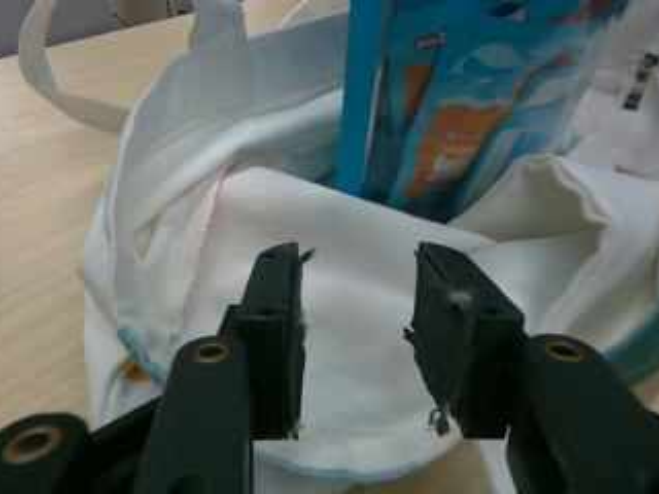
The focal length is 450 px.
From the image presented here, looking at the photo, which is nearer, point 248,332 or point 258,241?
point 248,332

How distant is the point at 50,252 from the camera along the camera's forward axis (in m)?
0.206

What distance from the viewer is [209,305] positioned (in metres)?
0.180

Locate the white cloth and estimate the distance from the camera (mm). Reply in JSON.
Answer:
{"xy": [351, 248], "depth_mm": 185}

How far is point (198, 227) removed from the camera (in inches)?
7.39

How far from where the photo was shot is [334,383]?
0.168 m

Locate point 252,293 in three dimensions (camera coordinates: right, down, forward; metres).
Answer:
(-0.014, 0.009, 0.082)

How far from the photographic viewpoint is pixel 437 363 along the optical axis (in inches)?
3.47

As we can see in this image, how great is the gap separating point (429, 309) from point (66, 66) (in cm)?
33.5

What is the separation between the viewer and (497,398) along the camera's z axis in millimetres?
76

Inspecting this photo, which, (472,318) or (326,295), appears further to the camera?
(326,295)

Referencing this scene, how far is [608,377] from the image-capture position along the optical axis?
0.207 feet

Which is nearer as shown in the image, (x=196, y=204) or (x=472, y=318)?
(x=472, y=318)

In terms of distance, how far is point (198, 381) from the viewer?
6.3cm

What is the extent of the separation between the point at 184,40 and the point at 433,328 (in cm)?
35.1

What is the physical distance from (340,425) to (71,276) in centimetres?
13.7

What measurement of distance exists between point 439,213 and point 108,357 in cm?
14.8

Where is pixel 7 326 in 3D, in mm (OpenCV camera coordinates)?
(-132, 33, 180)
